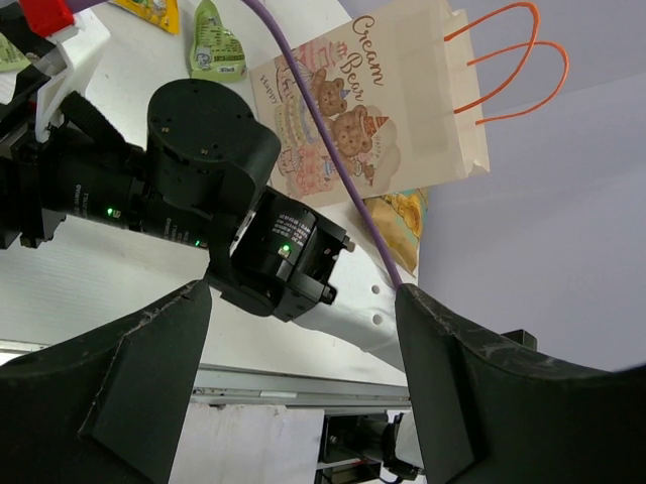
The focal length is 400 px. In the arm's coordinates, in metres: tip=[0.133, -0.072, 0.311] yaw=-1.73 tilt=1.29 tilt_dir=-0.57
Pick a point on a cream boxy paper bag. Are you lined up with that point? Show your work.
Cream boxy paper bag: at (378, 76)
Where the gripper would land if lowered vertically: (15, 306)
Offset right in the picture ≈ 0.250 m
Offset up in the picture ≈ 0.266 m
Picture right, in the arm's axes = (cos(yaw), sin(yaw)) = (cos(-1.73), sin(-1.73)) = (-0.159, -0.987)
Picture up, in the arm's axes = (-sin(yaw), cos(yaw)) = (0.987, -0.159)
Move = offset right × picture right + offset up × picture up = 0.250 × (-0.159, -0.987) + 0.266 × (0.987, -0.159) = (0.223, -0.289) m
Goal = tip + move = (0.133, -0.072) + (0.223, -0.289) = (0.356, -0.361) m
Length of the move = √(0.223² + (-0.289)²) = 0.365 m
Lined up (within 0.02 m)? 0.365 ≥ 0.02, so no
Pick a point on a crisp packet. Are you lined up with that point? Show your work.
Crisp packet: at (216, 59)
Where the gripper would land if lowered vertically: (15, 306)
Offset right in the picture ≈ 0.160 m
Offset up in the picture ≈ 0.309 m
Picture right, in the arm's axes = (cos(yaw), sin(yaw)) = (cos(-1.73), sin(-1.73)) = (-0.159, -0.987)
Picture up, in the arm's axes = (-sin(yaw), cos(yaw)) = (0.987, -0.159)
Move = offset right × picture right + offset up × picture up = 0.160 × (-0.159, -0.987) + 0.309 × (0.987, -0.159) = (0.280, -0.207) m
Goal = tip + move = (0.133, -0.072) + (0.280, -0.207) = (0.413, -0.279) m
Length of the move = √(0.280² + (-0.207)²) = 0.348 m
Lined up (within 0.02 m)? 0.348 ≥ 0.02, so no
